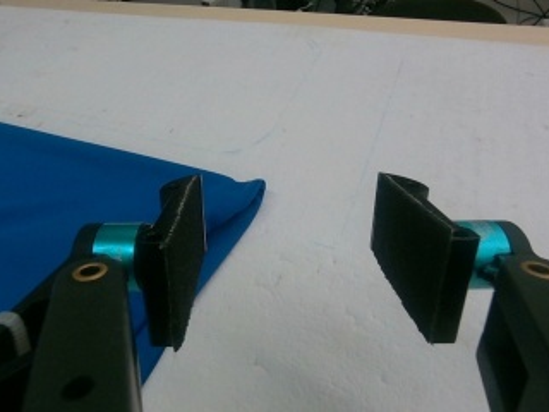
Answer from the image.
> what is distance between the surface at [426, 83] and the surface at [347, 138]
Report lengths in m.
approximately 0.092 meters
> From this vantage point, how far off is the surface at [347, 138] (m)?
approximately 0.261 meters
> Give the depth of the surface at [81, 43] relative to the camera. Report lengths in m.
approximately 0.404 meters
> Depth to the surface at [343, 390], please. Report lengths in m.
approximately 0.154 meters
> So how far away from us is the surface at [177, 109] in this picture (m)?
approximately 0.300 meters
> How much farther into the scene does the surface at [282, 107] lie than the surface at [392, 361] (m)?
approximately 0.131 meters
